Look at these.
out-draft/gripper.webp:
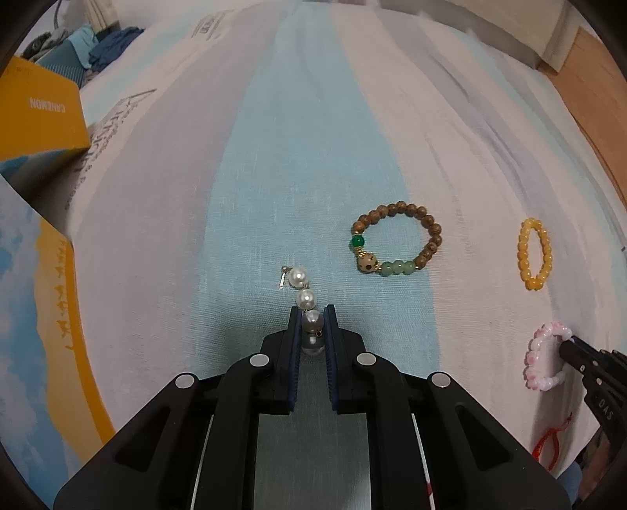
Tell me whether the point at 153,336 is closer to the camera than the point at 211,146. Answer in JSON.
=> {"result": true}
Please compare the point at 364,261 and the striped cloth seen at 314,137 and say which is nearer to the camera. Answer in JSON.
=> {"result": "point at 364,261"}
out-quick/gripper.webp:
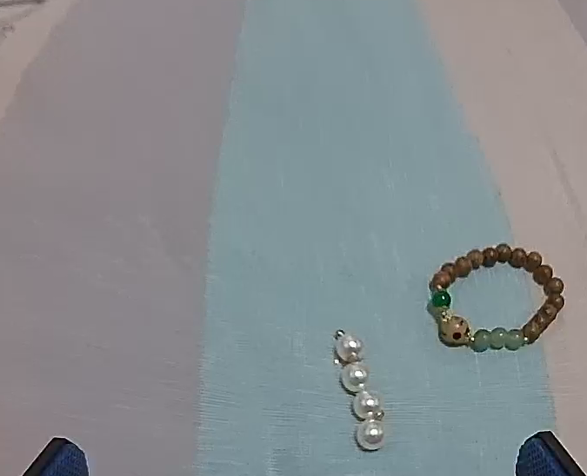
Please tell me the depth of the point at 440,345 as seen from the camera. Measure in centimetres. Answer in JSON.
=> {"result_cm": 21.4}
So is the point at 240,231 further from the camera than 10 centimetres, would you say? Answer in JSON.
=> {"result": true}
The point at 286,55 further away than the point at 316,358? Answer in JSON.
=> {"result": true}
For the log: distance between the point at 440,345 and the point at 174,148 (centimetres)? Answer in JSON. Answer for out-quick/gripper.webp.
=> {"result_cm": 16.9}
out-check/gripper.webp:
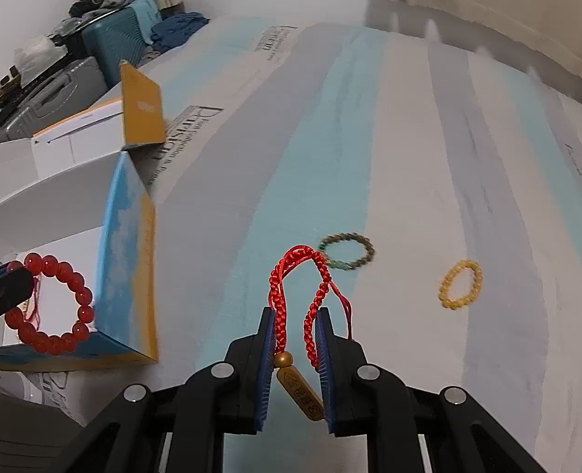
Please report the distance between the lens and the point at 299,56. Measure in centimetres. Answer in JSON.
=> {"result_cm": 73.6}
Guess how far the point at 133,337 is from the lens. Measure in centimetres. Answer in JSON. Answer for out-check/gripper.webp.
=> {"result_cm": 23.2}
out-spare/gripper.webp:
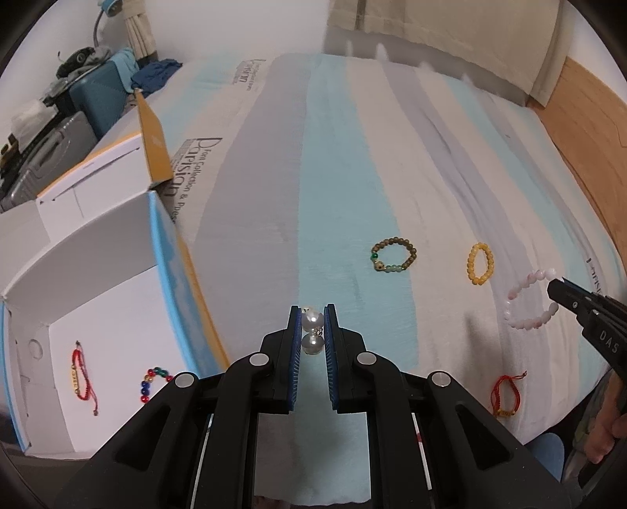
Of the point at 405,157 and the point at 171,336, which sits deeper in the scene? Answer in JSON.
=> {"result": "point at 405,157"}
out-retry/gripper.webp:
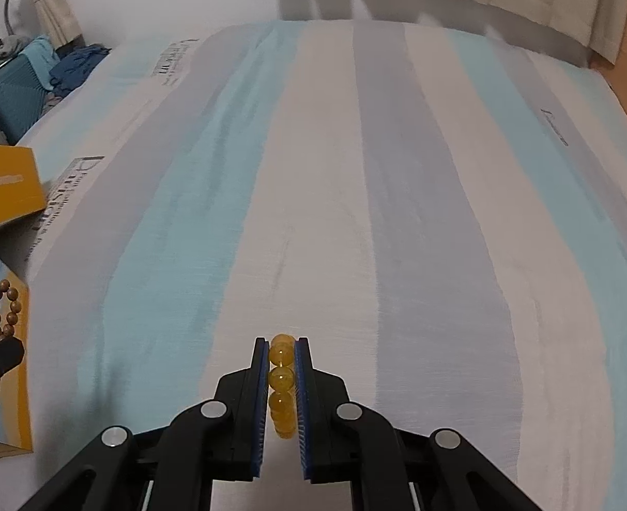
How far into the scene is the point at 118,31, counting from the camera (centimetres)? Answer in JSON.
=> {"result_cm": 83.2}
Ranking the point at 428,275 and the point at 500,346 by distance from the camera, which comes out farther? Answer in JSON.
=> {"result": "point at 428,275"}
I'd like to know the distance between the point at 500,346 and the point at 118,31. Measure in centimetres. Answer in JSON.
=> {"result_cm": 144.7}
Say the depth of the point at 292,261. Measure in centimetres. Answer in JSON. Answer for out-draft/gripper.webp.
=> {"result_cm": 14.6}
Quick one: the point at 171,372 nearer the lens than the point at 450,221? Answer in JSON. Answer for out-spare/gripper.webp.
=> {"result": true}
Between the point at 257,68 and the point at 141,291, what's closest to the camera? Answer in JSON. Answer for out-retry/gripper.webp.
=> {"result": "point at 141,291"}
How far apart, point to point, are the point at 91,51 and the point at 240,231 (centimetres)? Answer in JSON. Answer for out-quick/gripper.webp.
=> {"result_cm": 20.0}
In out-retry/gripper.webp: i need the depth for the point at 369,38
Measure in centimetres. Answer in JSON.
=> {"result_cm": 72.8}
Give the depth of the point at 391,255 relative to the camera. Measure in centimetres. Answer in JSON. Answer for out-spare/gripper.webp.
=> {"result_cm": 31.1}
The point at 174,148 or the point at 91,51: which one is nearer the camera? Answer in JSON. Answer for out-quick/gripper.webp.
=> {"result": "point at 174,148"}
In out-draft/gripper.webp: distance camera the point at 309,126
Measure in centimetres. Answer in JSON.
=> {"result_cm": 20.3}
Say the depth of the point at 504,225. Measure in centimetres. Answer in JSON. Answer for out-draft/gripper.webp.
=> {"result_cm": 16.7}
